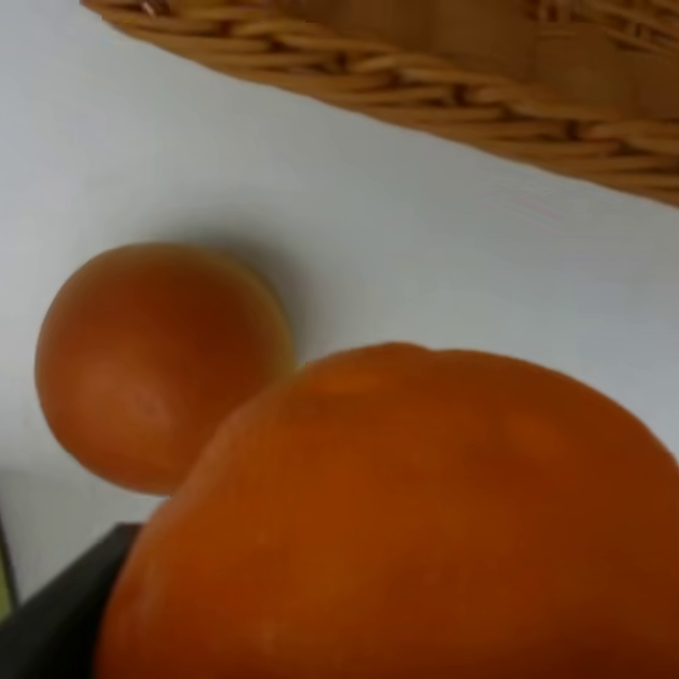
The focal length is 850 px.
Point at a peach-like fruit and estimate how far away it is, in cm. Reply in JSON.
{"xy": [157, 361], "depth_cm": 20.2}
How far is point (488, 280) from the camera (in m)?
0.25
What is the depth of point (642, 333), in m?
0.25
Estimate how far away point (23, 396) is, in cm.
26.1
